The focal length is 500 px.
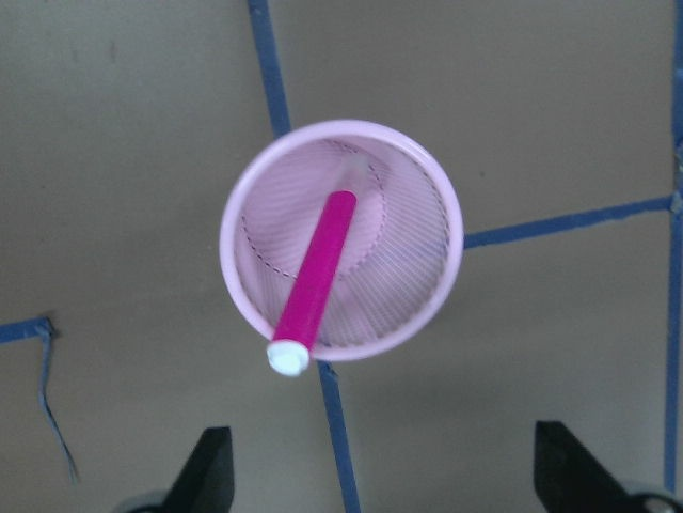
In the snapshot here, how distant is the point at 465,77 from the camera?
0.270 meters

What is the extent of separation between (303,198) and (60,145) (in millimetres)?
122

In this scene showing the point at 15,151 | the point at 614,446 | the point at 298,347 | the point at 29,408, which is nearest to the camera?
the point at 298,347

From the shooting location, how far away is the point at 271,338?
0.579 ft

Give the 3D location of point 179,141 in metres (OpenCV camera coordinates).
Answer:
(-0.083, -0.058, 0.252)

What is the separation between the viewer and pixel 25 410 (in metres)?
0.271

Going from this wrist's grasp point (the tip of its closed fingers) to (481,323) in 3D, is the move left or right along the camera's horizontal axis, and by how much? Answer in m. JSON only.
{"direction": "right", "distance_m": 0.074}

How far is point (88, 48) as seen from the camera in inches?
9.24

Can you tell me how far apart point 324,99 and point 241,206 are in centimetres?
11.1

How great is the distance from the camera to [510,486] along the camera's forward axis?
1.130 feet

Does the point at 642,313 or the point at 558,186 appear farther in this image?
the point at 642,313

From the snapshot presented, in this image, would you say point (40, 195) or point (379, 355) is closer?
point (40, 195)

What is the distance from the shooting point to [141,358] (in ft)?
0.904

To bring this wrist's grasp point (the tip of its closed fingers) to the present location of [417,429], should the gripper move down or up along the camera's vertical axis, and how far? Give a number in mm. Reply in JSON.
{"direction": "down", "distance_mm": 53}

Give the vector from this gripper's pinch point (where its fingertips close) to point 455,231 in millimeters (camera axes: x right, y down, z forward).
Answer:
(30, -67, 27)

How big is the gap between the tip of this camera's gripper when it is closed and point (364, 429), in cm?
16.0

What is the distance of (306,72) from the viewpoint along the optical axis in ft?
0.835

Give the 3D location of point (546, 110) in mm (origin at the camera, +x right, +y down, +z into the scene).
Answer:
(116, -83, 283)

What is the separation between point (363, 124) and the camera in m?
0.173

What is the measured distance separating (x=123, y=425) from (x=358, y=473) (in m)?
0.146

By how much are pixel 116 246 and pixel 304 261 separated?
0.118 m

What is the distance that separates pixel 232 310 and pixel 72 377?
0.307 ft

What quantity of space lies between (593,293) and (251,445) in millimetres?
235

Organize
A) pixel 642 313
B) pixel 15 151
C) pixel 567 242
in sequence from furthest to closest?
pixel 642 313 → pixel 567 242 → pixel 15 151

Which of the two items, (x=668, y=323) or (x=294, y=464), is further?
(x=668, y=323)

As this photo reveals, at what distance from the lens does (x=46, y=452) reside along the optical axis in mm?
278

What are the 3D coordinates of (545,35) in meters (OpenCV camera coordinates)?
(0.111, -0.121, 0.273)
